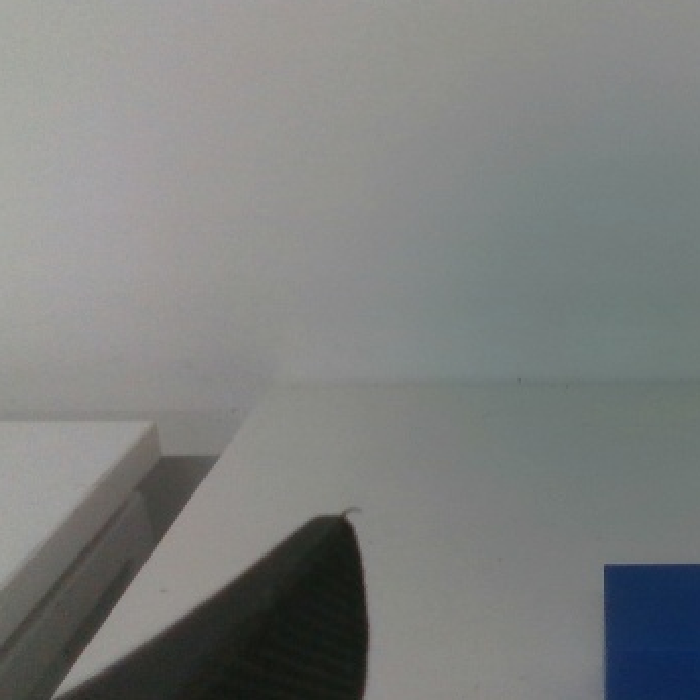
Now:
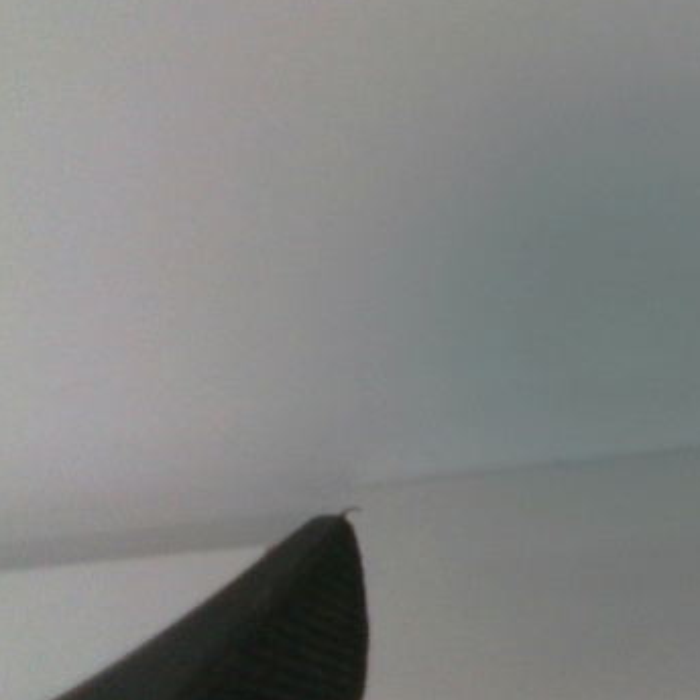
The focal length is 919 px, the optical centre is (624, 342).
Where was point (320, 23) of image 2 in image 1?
out of view
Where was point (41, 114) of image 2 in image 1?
out of view
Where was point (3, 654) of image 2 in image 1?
out of view
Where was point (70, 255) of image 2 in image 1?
out of view
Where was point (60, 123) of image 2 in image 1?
out of view
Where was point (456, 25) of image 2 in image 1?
out of view
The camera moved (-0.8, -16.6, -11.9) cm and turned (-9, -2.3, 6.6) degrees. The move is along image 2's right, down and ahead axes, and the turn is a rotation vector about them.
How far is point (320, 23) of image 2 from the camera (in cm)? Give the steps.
Match in image 1: out of view, so can't triangulate
Estimated depth ≈ 58.1 cm
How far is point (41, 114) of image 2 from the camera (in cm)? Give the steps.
Match in image 1: out of view, so can't triangulate
Estimated depth ≈ 60.6 cm
